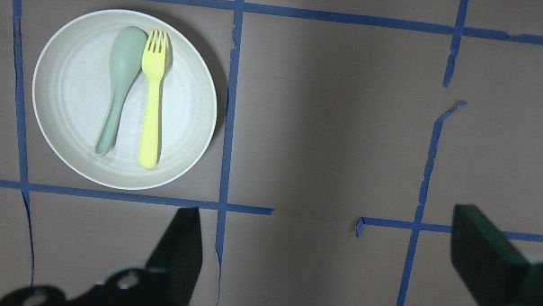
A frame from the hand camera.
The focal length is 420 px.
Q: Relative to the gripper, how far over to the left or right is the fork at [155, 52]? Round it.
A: Around 16 centimetres to the left.
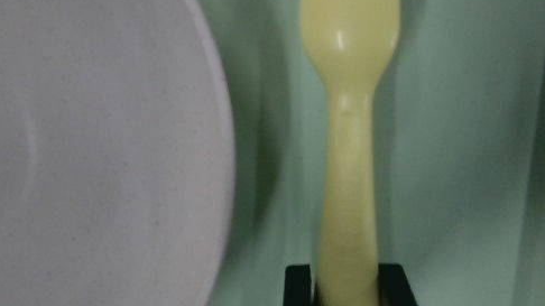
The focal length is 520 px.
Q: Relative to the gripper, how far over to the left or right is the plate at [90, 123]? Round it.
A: Around 8 centimetres to the left.
